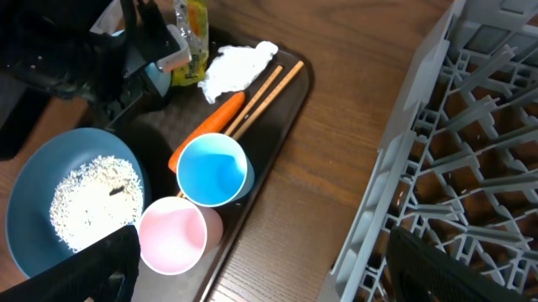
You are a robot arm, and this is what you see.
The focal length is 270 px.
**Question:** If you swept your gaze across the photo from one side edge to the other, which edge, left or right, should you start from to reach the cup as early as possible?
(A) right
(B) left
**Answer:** (B) left

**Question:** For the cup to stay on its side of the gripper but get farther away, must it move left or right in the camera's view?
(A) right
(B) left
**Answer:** (B) left

